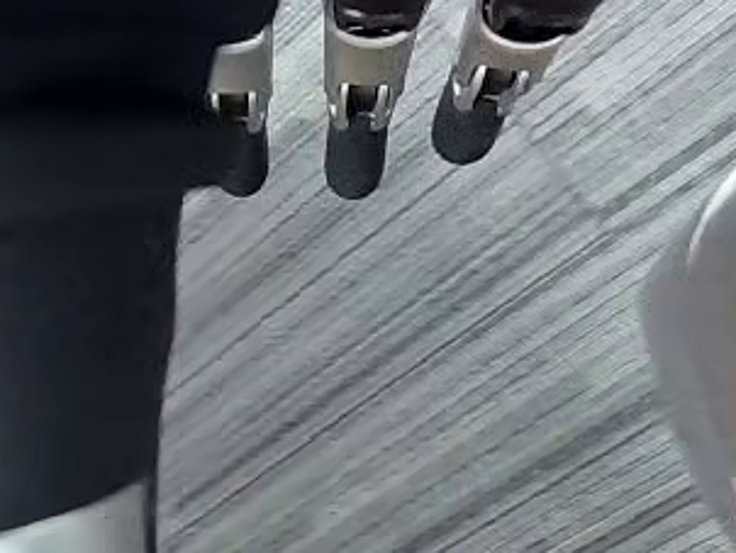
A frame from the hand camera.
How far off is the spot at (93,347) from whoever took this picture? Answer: 5.1 cm.
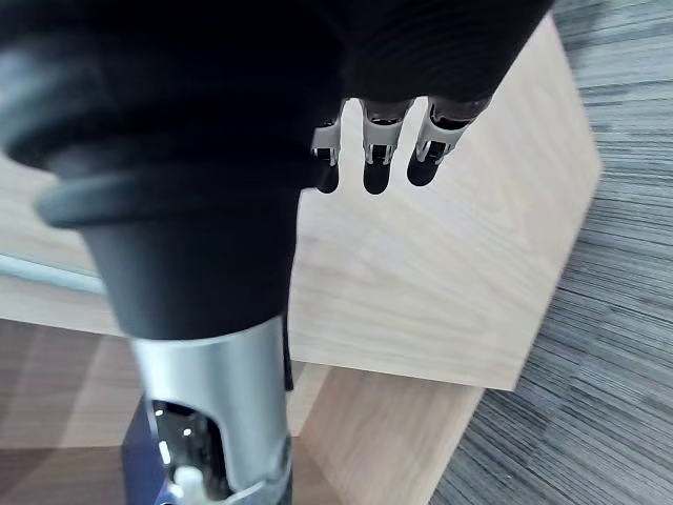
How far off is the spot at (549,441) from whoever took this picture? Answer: 54.2 cm.
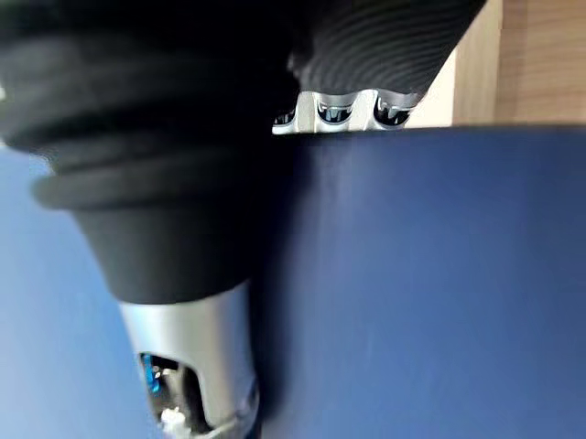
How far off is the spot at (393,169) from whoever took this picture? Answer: 9.0 cm.
